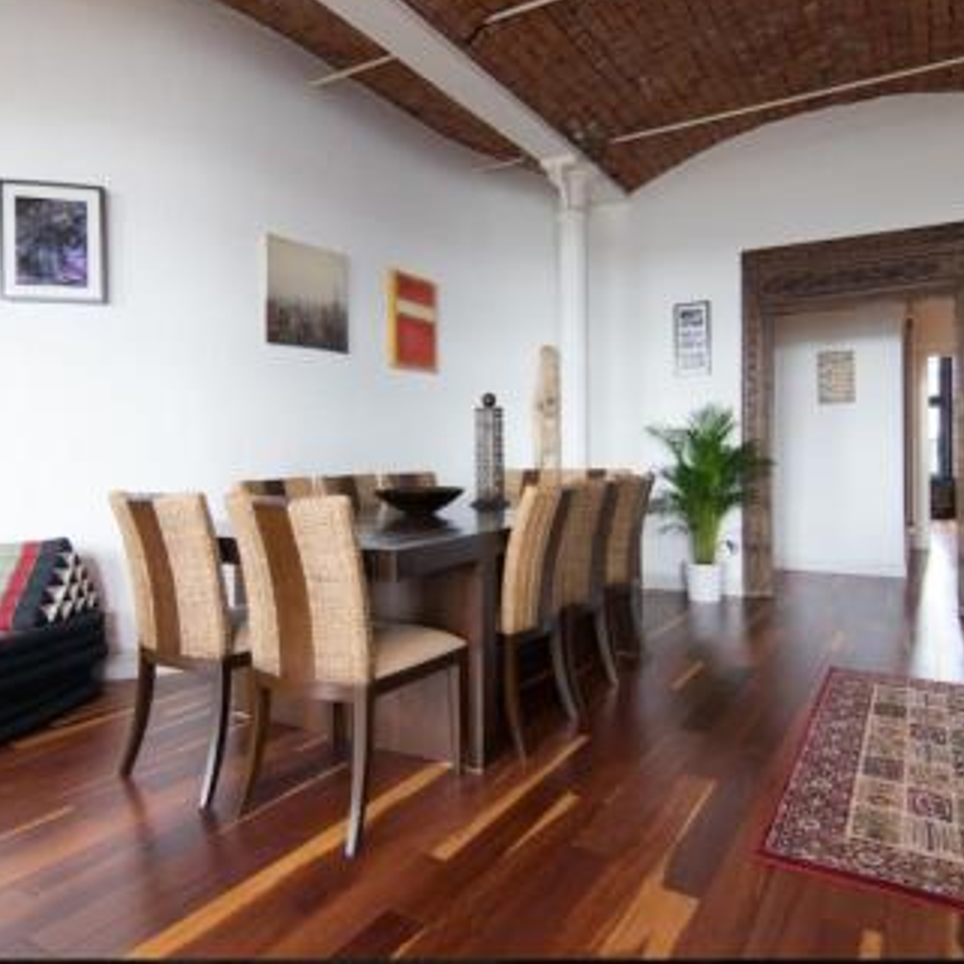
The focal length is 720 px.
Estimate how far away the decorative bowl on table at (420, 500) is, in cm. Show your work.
Endpoints: (376, 494), (463, 491)
Physical size: about 35.1 cm
Size in the image = sqrt((463 - 376)^2 + (494 - 491)^2) = 87 px
Depth = focal length * physical size / size in the image = 720 * 35.1 / 87 = 290.5 cm
